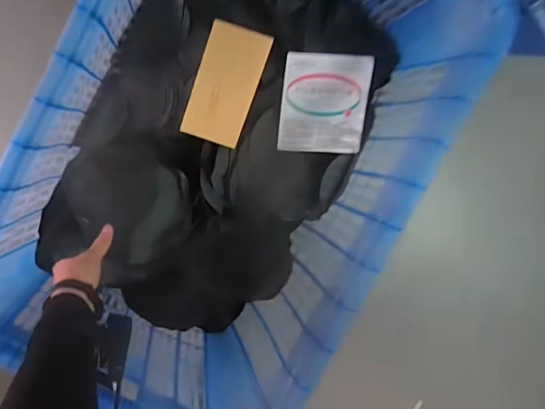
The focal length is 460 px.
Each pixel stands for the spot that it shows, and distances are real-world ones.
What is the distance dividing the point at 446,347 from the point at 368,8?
1.45 meters

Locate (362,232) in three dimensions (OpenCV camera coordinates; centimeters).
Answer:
(12.2, 3.9, 69.7)

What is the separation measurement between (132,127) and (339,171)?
37.0 cm

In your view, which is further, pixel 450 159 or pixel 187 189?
pixel 450 159

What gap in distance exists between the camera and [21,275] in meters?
0.71

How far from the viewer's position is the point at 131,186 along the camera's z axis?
0.82 m

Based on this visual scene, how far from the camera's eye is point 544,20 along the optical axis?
0.71m

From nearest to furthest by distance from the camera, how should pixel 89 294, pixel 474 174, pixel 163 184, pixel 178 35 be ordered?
pixel 89 294 → pixel 178 35 → pixel 163 184 → pixel 474 174

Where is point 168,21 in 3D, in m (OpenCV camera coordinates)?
(-0.174, -0.302, 0.735)

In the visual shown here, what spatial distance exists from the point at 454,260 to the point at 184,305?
4.086 feet

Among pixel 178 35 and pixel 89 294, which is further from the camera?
pixel 178 35

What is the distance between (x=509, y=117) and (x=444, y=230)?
0.44 m

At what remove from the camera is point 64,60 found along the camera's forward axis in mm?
529

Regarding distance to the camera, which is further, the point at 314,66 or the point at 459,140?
the point at 459,140

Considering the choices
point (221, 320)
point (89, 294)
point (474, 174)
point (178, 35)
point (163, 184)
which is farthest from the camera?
point (474, 174)

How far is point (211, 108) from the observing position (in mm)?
781

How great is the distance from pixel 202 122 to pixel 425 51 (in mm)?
367

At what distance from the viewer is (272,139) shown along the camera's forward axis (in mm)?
805

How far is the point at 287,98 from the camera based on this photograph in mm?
788

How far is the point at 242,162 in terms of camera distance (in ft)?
2.67

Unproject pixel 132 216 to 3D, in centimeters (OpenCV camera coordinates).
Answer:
(-26.5, 2.2, 83.7)

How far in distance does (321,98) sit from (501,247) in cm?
135.3

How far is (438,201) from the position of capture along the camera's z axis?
6.045 ft
